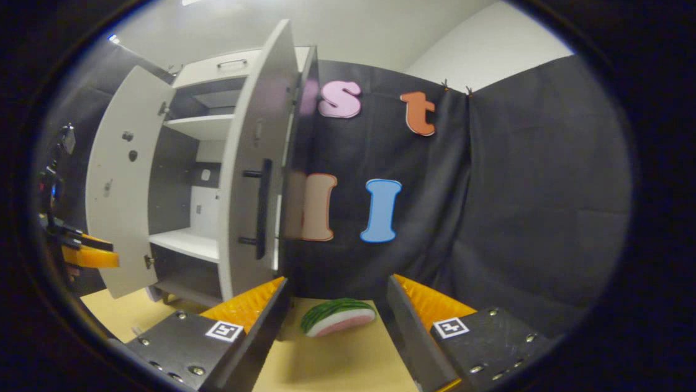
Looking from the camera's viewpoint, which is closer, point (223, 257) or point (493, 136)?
point (223, 257)

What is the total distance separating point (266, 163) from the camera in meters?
0.25

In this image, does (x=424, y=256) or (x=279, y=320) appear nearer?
(x=279, y=320)

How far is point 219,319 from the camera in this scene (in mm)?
69

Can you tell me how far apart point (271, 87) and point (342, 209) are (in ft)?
2.17

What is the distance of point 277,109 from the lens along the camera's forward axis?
339 millimetres

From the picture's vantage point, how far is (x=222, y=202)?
20.7cm

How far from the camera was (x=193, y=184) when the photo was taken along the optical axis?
2.285ft

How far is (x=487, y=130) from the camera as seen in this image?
2.614ft

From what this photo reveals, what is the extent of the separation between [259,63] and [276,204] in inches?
13.81

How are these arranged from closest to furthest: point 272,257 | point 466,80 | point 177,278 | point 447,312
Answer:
point 447,312 < point 272,257 < point 177,278 < point 466,80

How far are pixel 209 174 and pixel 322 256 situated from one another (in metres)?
0.66

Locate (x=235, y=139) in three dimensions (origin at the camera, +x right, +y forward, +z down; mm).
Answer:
(-138, 209, -80)

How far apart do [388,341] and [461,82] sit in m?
1.76

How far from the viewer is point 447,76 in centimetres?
120.0

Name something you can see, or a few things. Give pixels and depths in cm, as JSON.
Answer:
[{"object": "watermelon slice", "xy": [338, 317], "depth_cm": 63.6}]

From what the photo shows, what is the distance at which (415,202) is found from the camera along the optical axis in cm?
91.7

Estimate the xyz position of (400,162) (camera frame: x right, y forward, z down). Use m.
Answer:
(0.247, 0.891, -0.176)
